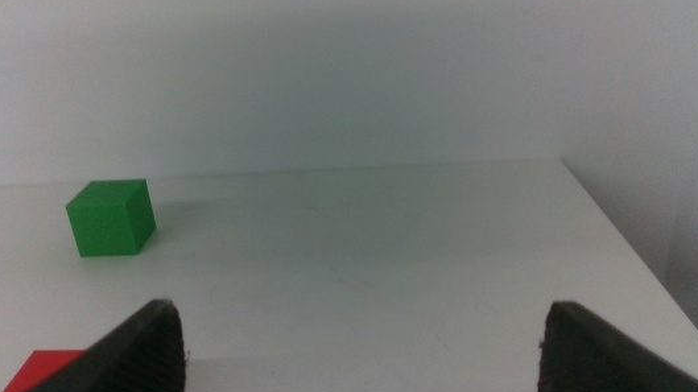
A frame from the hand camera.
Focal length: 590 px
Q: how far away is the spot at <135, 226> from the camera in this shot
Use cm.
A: 51.4 centimetres.
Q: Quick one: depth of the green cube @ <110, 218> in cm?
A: Looks like 50.0 centimetres.
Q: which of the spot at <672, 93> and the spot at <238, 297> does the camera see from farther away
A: The spot at <672, 93> is farther.
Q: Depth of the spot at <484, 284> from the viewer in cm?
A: Somewhere near 45.2 centimetres.
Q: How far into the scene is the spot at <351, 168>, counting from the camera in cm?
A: It's roughly 67.1 centimetres from the lens.
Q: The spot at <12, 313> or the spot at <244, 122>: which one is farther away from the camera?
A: The spot at <244, 122> lies farther out.
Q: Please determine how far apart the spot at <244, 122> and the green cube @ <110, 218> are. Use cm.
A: roughly 19.6 centimetres
